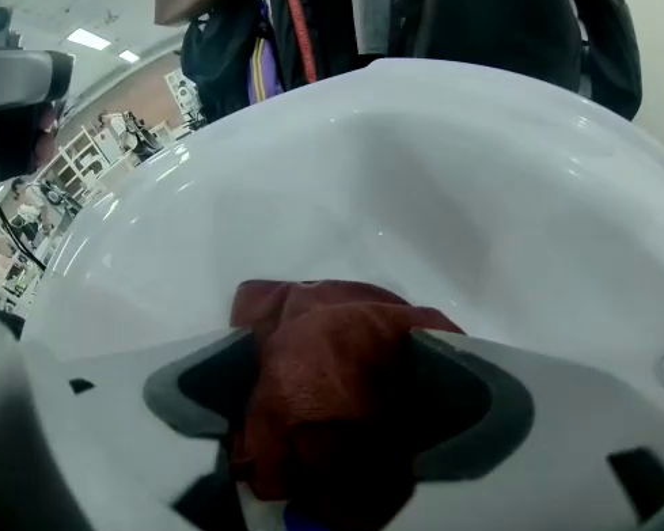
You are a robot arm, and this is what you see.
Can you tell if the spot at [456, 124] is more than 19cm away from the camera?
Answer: no
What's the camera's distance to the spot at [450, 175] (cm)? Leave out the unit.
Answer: 10.2
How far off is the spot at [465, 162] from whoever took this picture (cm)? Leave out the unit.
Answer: 9.2
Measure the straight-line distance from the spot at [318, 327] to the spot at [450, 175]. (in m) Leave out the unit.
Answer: 0.109
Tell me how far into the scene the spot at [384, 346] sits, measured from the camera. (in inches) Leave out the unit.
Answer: 3.5
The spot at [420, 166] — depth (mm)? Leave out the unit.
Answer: 112
